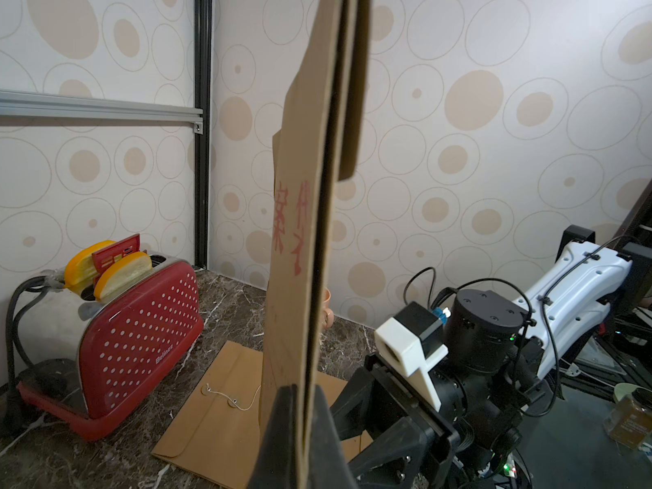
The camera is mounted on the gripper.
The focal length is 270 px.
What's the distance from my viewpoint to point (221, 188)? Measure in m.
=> About 0.821 m from the camera.
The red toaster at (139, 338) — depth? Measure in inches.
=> The depth is 16.0 in.
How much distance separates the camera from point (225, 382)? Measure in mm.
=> It's 508 mm away.
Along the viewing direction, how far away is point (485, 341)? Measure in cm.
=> It's roughly 26.5 cm from the lens.
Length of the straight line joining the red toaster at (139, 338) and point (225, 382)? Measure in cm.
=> About 18.0 cm, straight-line.
